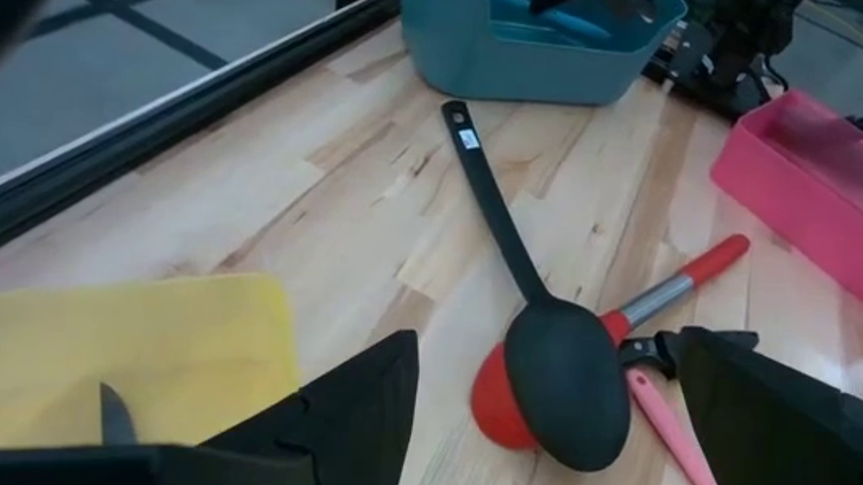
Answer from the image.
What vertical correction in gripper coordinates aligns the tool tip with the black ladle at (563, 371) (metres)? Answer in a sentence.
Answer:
In the gripper's own frame, the vertical correction needed to align with the black ladle at (563, 371) is 0.102 metres down.
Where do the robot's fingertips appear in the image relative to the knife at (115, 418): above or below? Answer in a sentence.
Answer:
In the image, the robot's fingertips are above the knife at (115, 418).
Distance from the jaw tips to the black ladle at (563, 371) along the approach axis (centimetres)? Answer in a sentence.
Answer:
The black ladle at (563, 371) lies ahead of the gripper tips, along the gripper axis, by 15.8 centimetres.
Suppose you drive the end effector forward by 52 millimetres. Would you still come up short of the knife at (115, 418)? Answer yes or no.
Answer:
yes
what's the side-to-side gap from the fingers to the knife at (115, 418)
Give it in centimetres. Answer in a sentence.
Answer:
The lateral move that lines the hand up with the knife at (115, 418) is 19.8 centimetres left.
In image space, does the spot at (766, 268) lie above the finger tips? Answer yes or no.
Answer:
Yes.
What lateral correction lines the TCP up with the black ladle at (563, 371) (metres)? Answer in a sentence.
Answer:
The side offset from the fingertips to the black ladle at (563, 371) works out to 0.020 metres right.
